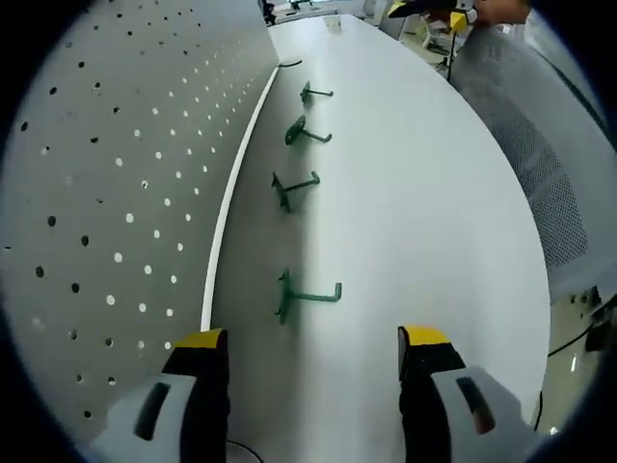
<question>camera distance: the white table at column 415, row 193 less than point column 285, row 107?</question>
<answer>yes</answer>
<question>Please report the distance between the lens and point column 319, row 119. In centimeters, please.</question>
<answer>I'd estimate 23.6 cm.</answer>
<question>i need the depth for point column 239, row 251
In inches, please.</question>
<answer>I'd estimate 7.2 in.</answer>
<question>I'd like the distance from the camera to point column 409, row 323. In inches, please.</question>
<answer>Around 5.1 in.</answer>
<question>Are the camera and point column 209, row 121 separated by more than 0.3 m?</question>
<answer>no</answer>
